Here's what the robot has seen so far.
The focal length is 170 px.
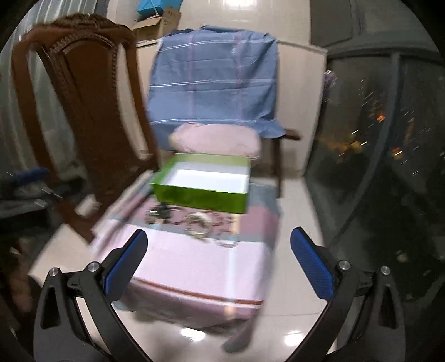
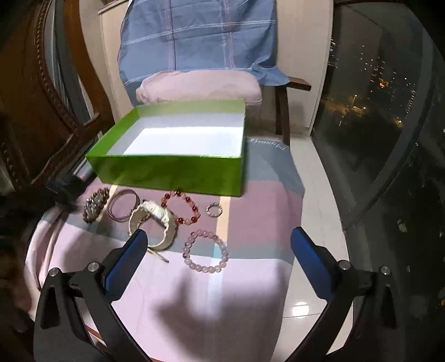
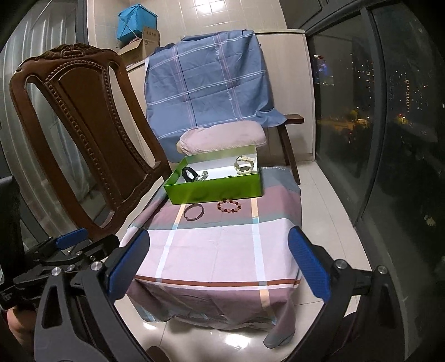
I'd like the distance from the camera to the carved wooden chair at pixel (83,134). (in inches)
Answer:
12.3
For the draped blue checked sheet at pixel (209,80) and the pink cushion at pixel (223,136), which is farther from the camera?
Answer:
draped blue checked sheet
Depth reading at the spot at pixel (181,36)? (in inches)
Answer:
48.8
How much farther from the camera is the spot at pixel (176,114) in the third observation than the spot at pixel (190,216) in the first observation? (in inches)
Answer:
28.5
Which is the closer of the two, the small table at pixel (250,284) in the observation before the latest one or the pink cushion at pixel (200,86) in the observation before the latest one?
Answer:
small table
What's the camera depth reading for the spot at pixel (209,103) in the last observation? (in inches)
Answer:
46.1
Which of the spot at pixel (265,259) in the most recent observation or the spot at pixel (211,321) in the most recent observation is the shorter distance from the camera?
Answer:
spot at pixel (265,259) in the most recent observation
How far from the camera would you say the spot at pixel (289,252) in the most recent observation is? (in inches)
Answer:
11.6
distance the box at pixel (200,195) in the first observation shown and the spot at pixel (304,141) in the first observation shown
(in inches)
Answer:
44.8
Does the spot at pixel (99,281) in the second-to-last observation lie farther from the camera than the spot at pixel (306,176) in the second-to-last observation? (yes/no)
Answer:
No
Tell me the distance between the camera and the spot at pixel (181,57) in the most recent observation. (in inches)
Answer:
39.8
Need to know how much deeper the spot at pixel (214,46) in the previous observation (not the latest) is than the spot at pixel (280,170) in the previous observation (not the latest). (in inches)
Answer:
18.5
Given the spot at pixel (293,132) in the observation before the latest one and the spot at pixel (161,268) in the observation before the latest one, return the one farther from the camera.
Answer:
spot at pixel (293,132) in the observation before the latest one
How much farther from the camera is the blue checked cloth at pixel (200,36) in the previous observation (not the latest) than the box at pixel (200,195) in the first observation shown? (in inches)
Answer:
10.2
